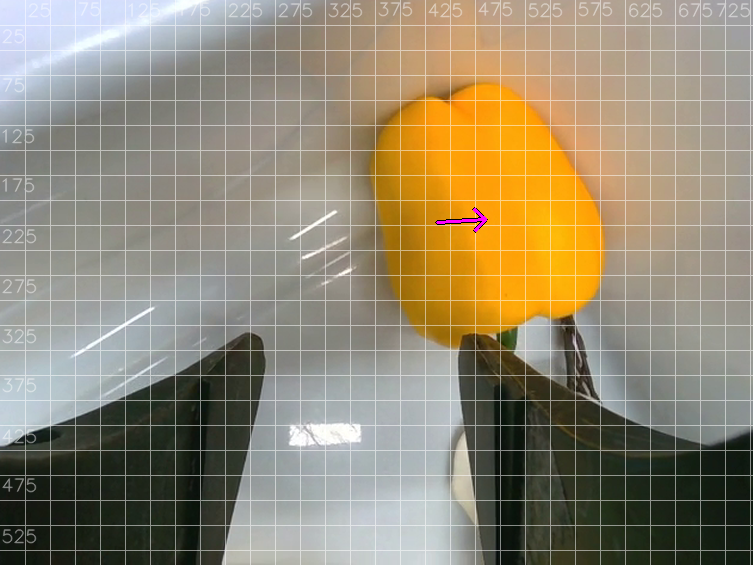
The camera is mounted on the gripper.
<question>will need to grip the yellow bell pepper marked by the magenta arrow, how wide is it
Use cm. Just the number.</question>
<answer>7.0</answer>
